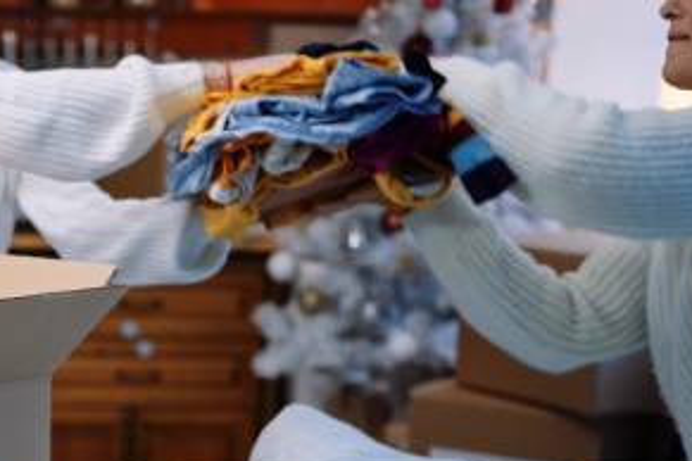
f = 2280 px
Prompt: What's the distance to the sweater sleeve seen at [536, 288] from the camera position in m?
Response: 2.95 metres

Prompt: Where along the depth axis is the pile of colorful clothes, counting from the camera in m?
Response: 2.65 metres

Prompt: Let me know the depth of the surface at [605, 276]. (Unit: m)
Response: 2.96 metres

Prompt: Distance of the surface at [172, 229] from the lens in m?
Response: 2.91 metres

